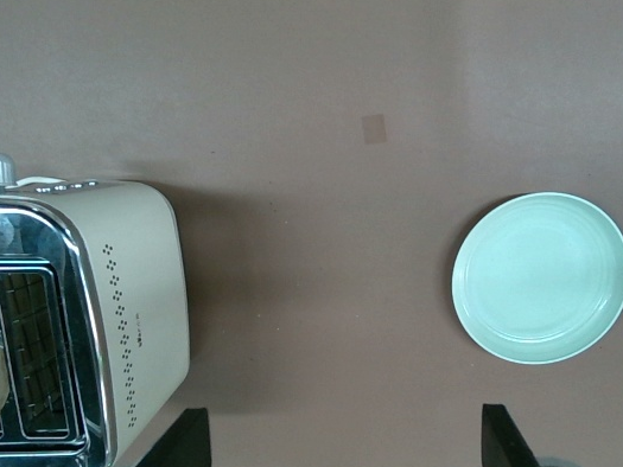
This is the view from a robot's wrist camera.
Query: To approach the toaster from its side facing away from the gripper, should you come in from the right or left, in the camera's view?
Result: left
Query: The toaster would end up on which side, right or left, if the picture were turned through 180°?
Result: right
